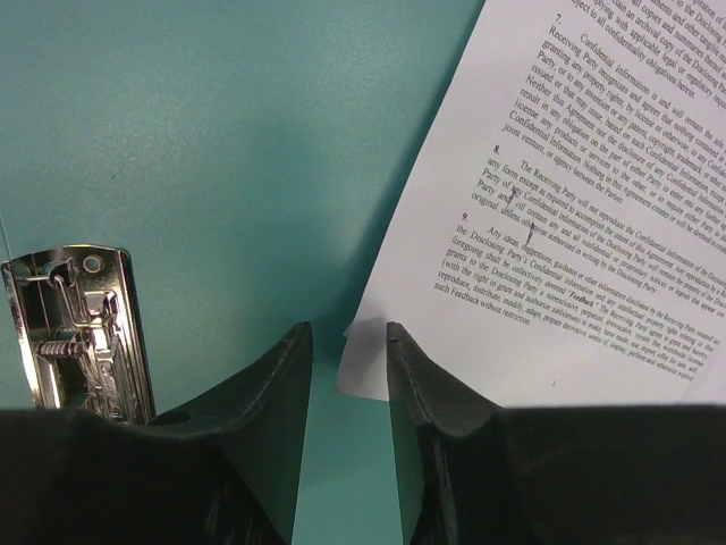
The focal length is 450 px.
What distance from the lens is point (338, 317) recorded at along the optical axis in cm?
16.7

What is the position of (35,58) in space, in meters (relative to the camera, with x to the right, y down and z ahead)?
(-0.094, -0.061, 0.125)

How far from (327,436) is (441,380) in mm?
101

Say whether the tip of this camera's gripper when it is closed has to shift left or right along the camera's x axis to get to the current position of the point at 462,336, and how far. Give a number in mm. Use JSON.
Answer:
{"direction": "right", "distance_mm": 45}

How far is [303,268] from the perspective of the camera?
0.519ft

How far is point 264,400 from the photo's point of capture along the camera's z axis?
0.085m

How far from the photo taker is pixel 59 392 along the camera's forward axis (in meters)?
0.144

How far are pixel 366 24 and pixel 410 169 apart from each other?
48 millimetres

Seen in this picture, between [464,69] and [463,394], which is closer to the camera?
[463,394]

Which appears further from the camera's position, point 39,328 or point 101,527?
point 39,328

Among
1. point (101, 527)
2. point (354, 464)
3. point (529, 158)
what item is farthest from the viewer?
point (354, 464)

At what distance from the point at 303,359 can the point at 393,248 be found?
0.060 meters

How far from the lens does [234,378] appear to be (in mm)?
97

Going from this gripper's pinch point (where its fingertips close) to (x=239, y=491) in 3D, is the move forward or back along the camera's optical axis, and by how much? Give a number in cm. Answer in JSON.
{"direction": "back", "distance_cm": 8.6}

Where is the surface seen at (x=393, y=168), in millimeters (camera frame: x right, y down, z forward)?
(9, -37, 156)

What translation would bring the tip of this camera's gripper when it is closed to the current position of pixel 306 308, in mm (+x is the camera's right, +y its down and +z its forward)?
(-16, -7, 14)

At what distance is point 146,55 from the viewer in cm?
13.1

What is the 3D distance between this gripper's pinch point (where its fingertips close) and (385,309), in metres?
0.023

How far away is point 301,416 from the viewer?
11.1 cm

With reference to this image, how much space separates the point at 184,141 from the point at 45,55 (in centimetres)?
4.2

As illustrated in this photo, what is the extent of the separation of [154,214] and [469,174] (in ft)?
0.355

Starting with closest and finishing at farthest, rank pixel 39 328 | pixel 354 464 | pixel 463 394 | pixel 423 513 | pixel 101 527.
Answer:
pixel 101 527
pixel 423 513
pixel 463 394
pixel 39 328
pixel 354 464

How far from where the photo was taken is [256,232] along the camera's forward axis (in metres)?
0.152

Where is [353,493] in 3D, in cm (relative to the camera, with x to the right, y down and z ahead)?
(-0.6, 9.5, 19.3)

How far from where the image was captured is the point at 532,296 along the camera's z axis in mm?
183

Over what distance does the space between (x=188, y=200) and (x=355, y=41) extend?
74 mm
